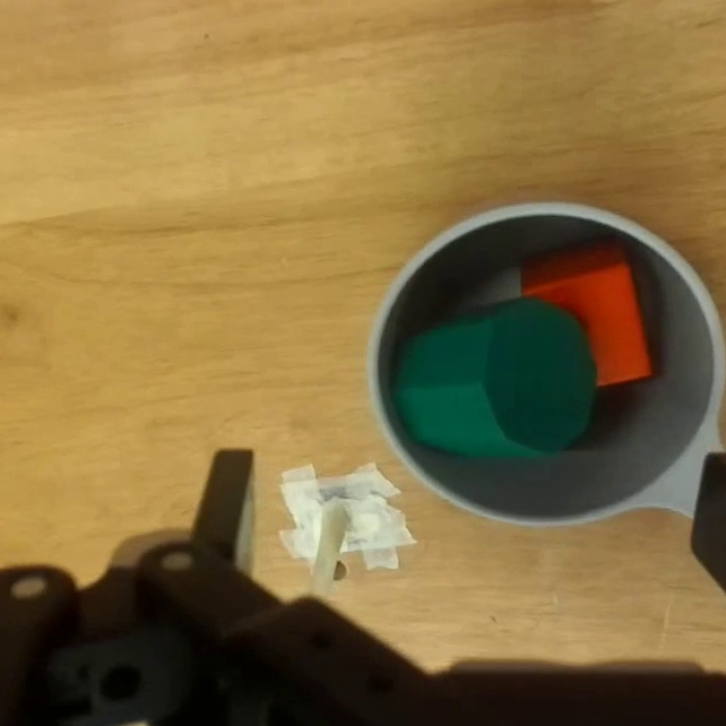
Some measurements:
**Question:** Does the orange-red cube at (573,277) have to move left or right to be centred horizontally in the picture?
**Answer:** left

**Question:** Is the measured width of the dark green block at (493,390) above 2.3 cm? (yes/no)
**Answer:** yes

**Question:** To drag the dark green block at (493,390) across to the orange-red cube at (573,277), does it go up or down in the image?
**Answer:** up

